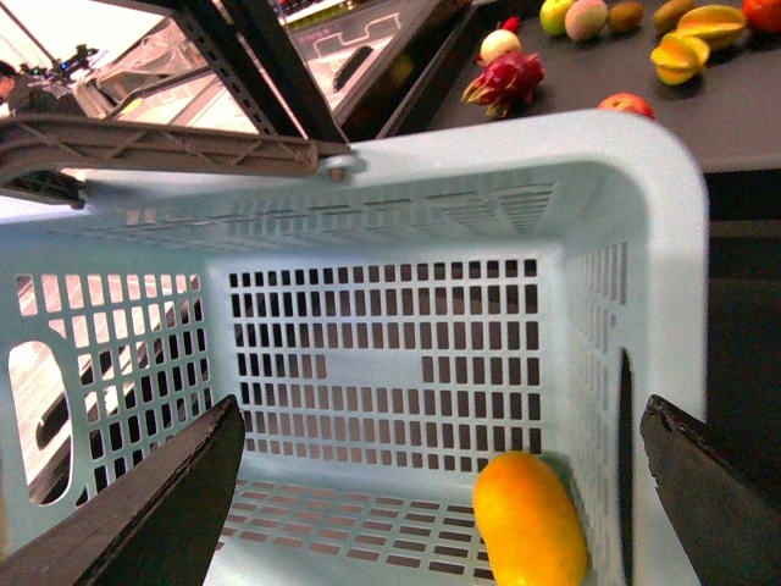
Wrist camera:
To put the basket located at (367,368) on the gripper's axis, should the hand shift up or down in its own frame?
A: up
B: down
B
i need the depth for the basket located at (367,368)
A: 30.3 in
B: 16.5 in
B
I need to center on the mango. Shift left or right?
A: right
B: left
A
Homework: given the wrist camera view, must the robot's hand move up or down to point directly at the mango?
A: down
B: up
A
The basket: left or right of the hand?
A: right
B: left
B
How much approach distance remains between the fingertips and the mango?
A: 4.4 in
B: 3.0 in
A
